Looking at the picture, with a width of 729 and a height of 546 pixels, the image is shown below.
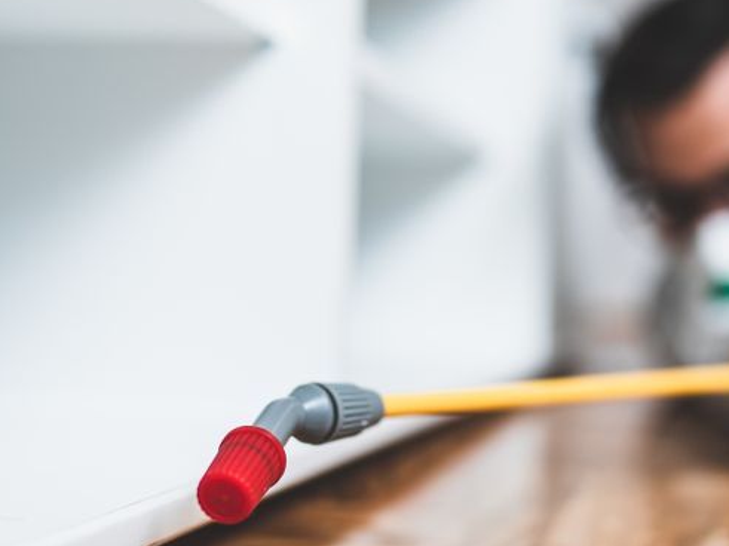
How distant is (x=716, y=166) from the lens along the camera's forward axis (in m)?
1.55

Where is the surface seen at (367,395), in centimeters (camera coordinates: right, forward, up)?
(0, 59, -7)

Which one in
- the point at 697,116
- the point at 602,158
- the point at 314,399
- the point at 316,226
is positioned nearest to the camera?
the point at 314,399

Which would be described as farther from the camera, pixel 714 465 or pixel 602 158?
pixel 602 158

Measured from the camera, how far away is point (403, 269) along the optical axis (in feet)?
5.34

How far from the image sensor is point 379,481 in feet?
2.80

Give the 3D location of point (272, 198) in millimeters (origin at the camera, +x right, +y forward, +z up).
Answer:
(-68, 815, 56)

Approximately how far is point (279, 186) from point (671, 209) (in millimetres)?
1015

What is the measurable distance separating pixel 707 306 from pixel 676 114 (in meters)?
0.40

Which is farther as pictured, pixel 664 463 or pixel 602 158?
pixel 602 158

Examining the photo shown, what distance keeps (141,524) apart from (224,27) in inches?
16.9

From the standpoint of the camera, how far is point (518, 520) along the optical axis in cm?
71

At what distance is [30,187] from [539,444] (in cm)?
55

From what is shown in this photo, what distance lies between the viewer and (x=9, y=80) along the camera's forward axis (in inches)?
34.7

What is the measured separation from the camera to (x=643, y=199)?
5.90 feet

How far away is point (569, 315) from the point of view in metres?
3.00

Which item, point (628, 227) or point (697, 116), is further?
point (628, 227)

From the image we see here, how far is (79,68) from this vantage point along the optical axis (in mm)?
869

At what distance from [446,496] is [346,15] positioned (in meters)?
0.38

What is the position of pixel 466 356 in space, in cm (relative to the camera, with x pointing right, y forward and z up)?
(14, 143, -11)

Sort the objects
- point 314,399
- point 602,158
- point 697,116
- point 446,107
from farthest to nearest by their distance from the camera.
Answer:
point 602,158 → point 697,116 → point 446,107 → point 314,399

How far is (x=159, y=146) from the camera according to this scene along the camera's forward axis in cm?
85

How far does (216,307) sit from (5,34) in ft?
0.87
